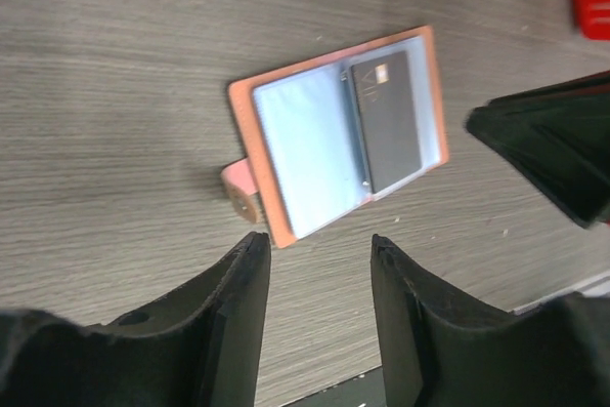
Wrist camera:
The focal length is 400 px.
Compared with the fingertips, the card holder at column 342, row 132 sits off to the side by 13 millimeters right.
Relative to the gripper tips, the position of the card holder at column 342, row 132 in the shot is higher.
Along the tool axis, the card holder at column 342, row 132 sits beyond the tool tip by 111 millimeters.
